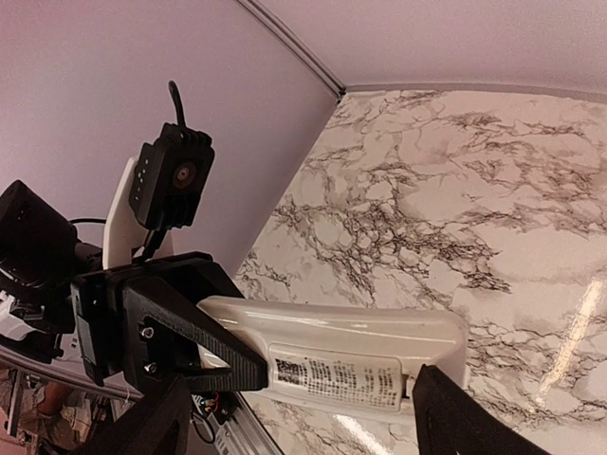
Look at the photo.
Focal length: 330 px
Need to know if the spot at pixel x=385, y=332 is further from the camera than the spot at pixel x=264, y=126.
no
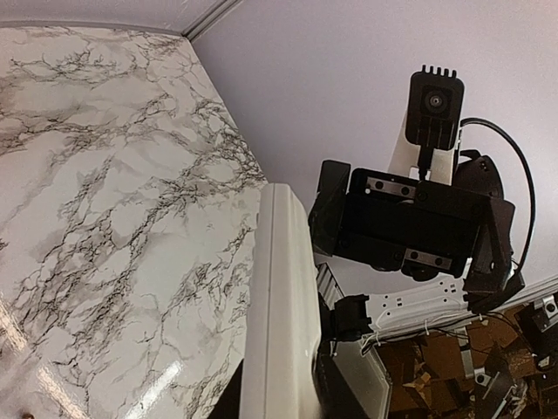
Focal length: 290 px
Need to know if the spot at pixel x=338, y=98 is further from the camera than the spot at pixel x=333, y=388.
yes
